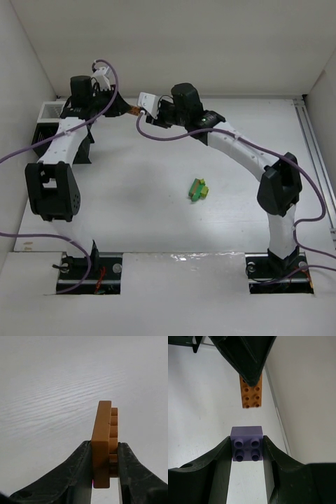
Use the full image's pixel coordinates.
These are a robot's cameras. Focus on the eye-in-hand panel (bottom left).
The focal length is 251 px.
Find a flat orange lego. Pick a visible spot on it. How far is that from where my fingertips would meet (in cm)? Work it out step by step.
Where the fingertips would meet: pixel (104, 446), depth ≈ 14.9 cm
Flat orange lego: pixel (104, 438), depth ≈ 13.7 cm
Ahead = object depth - fingertip depth = 13.7 - 14.9 = -1.2 cm
Right of the fingertips ≈ 0.0 cm
Down from the fingertips ≈ -0.6 cm
Straight-line distance = sqrt(ahead^2 + right^2 + down^2) = sqrt((-1.2)^2 + 0.0^2 + (-0.6)^2) = 1.3 cm
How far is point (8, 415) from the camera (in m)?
0.325
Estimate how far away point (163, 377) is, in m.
0.452
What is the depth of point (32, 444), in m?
0.331
